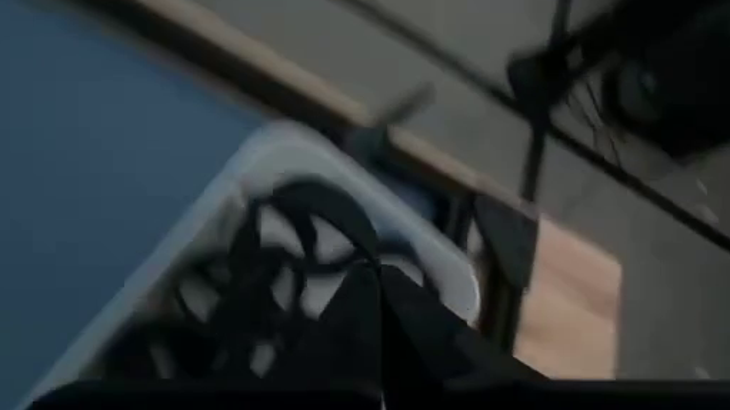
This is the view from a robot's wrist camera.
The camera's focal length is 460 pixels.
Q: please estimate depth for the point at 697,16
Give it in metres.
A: 1.559 metres
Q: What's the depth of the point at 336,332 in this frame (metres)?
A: 0.071 metres
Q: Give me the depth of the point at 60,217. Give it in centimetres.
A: 23.7 centimetres
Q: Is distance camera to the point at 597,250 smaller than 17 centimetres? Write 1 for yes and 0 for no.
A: 0
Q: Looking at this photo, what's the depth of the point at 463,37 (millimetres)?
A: 1700 millimetres
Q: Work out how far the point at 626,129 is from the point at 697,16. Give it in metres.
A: 0.485 metres
